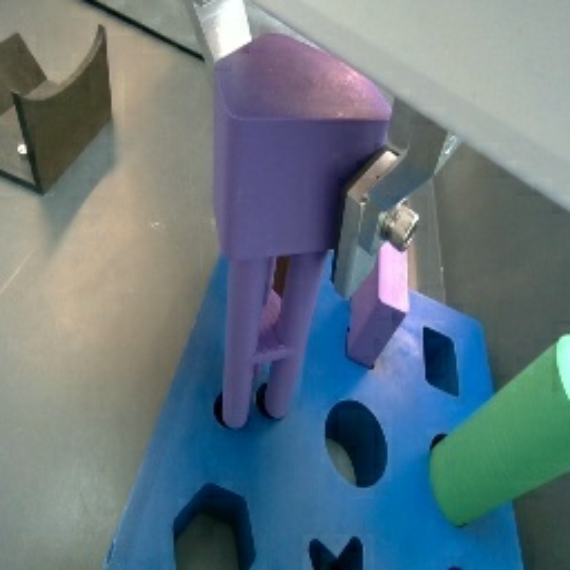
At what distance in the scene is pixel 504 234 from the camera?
13.72 inches

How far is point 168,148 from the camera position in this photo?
39.5 cm

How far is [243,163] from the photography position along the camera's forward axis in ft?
0.390

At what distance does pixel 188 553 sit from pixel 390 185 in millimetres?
201

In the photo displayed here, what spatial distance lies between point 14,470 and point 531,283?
0.402m

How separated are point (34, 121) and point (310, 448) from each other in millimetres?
292

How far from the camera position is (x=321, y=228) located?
0.461ft

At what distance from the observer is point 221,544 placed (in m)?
0.220

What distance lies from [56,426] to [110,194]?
0.578 ft

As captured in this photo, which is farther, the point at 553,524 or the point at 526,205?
the point at 526,205

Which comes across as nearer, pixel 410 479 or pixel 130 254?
pixel 410 479

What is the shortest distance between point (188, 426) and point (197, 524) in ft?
0.191

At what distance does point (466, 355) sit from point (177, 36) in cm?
48.9

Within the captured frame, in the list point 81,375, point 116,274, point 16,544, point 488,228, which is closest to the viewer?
point 16,544

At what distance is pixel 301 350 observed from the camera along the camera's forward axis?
0.193 m

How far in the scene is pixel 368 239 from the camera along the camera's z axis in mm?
125

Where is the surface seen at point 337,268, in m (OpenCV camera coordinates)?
(0.024, -0.005, 0.142)

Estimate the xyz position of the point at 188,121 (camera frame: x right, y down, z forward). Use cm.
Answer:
(-11.2, -15.2, 42.8)

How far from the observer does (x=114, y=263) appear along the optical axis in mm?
301

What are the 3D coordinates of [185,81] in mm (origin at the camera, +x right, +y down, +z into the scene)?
(-126, -208, 471)

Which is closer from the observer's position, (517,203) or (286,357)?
(286,357)

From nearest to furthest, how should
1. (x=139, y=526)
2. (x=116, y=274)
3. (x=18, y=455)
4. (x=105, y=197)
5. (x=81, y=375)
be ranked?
(x=139, y=526)
(x=18, y=455)
(x=81, y=375)
(x=116, y=274)
(x=105, y=197)

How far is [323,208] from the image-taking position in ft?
0.445
